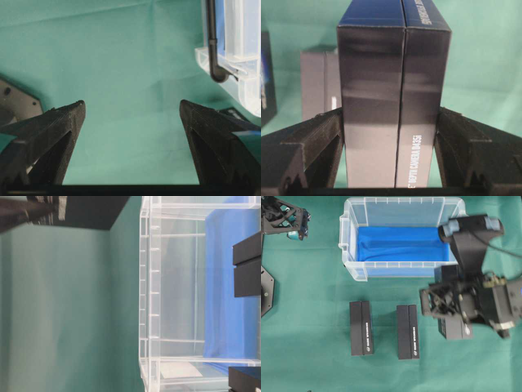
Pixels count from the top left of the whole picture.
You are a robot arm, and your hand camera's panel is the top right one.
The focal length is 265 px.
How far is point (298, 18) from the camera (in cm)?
41.1
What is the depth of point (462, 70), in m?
0.44
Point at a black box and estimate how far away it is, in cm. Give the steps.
Location: (394, 81)
Edges: (341, 93), (441, 93)
Apparent size = 441 - 341 = 100 px
Real size ≈ 4.6 cm
Distance from the camera = focal length · real size / apparent size = 265 · 4.6 / 100 = 12.2 cm
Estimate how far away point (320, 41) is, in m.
0.42
